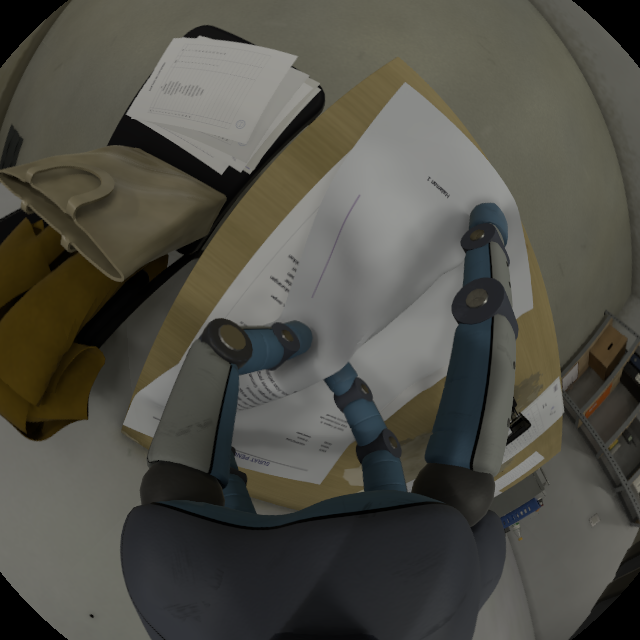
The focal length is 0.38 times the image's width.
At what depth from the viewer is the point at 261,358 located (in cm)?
8.7

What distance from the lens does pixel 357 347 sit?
4.49 inches

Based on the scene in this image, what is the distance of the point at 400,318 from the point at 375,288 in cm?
6.5

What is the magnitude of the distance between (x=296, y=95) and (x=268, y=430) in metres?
0.507

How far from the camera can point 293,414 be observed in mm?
201

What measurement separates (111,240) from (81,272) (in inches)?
4.87

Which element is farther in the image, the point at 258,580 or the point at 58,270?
the point at 58,270

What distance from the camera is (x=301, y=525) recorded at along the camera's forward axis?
25 mm

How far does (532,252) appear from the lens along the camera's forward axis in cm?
16.4

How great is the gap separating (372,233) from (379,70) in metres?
0.133

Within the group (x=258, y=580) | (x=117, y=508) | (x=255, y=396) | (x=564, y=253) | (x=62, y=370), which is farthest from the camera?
(x=564, y=253)

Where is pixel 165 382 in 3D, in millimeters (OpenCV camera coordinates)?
(-98, 39, 130)

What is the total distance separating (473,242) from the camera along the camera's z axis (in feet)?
0.247

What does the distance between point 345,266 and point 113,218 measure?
0.817ft

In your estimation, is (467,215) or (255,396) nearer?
(467,215)

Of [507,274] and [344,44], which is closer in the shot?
[507,274]

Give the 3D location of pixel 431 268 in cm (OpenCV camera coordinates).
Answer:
(5.2, -2.4, 10.5)

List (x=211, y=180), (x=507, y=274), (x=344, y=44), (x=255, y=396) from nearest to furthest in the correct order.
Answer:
(x=507, y=274) → (x=255, y=396) → (x=211, y=180) → (x=344, y=44)

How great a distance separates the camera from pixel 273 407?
191 mm

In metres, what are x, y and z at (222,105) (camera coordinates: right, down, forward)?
(-0.179, -0.393, 0.302)

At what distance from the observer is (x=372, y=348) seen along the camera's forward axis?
17.6 centimetres

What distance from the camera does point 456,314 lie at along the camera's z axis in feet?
0.205

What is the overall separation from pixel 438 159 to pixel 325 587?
5.44 inches
